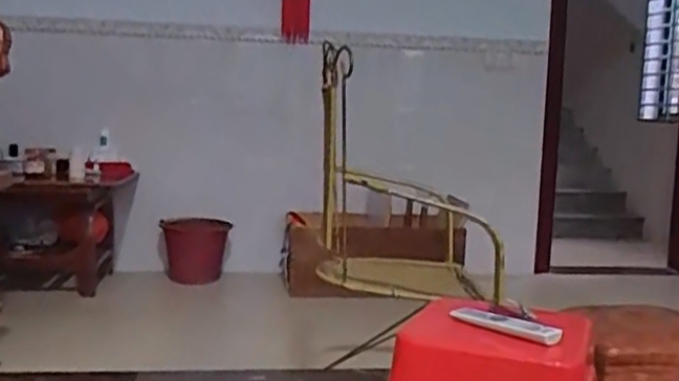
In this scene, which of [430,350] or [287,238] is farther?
[287,238]

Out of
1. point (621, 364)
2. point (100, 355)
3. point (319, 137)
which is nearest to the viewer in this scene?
point (621, 364)

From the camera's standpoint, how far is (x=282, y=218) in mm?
2965

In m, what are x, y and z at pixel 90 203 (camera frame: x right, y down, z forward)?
(-0.951, 0.050, 2.702)

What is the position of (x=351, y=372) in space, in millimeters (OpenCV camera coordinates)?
(36, 543, 2111)

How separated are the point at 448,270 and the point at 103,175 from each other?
1655mm

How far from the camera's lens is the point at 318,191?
287.7 centimetres

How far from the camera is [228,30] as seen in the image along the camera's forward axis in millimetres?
2879

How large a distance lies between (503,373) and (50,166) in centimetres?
214.2

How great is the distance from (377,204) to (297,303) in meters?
0.535

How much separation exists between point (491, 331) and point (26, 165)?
2099mm

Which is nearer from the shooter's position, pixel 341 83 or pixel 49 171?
pixel 341 83

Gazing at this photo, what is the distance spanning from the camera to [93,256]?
2813 mm

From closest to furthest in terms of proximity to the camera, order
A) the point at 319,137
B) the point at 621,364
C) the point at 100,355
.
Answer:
the point at 621,364 → the point at 100,355 → the point at 319,137

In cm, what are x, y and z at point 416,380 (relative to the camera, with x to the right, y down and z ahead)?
(11.8, 29.1, 108.1)

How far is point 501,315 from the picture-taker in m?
1.136

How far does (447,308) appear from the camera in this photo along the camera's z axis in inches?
47.32

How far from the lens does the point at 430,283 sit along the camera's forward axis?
1.700 metres

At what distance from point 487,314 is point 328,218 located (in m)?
0.601

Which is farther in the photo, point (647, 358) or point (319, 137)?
point (319, 137)

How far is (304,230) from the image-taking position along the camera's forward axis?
112.02 inches

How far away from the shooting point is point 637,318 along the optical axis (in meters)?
1.540

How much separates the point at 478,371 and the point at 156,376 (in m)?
1.314
